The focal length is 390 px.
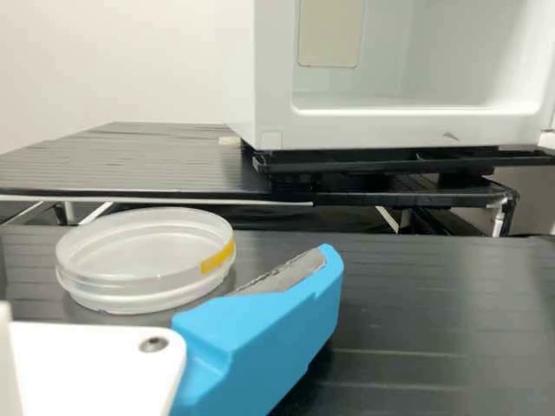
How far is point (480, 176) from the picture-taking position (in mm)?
404

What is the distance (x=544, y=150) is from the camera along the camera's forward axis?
16.13 inches

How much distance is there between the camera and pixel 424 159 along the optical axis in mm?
376

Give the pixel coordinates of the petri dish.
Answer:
(143, 255)

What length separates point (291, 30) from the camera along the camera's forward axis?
1.026 feet
